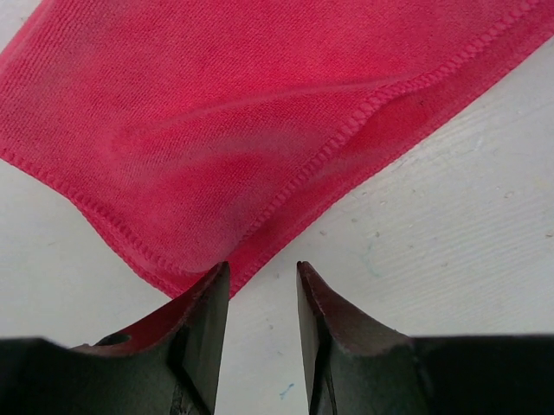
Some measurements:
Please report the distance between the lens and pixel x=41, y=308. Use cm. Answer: Approximately 20.6 cm.
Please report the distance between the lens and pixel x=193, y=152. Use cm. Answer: Approximately 15.3 cm.
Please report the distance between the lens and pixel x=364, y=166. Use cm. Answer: Approximately 16.3 cm.
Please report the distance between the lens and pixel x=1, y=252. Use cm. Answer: Approximately 19.2 cm.
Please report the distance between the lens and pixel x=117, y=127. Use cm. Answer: Approximately 15.1 cm.
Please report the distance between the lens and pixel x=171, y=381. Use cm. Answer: Approximately 6.4 cm.
